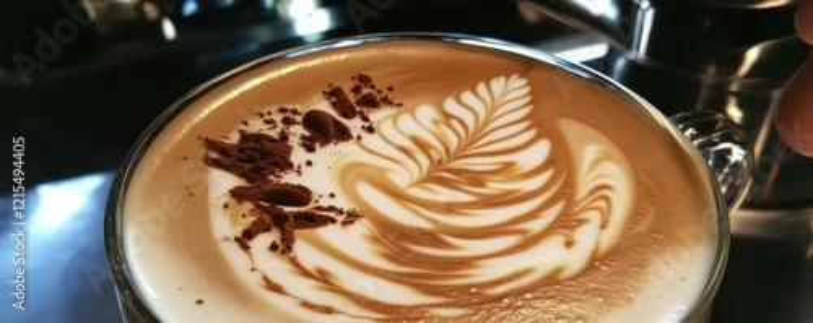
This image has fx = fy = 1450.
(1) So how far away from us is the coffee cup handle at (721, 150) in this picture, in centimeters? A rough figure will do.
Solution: 26 centimeters
